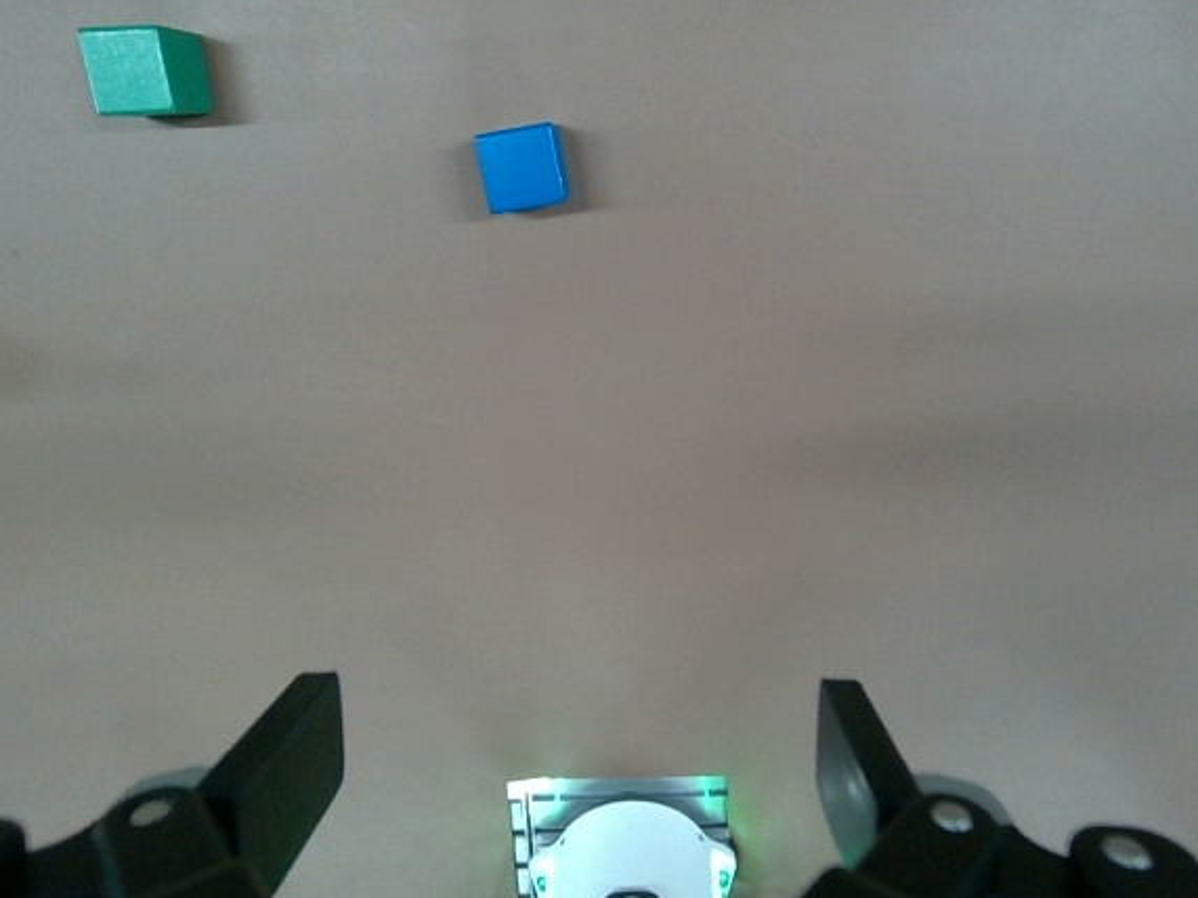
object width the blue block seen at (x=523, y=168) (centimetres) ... 5
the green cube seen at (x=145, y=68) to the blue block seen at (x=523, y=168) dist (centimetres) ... 23
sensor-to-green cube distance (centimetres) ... 49
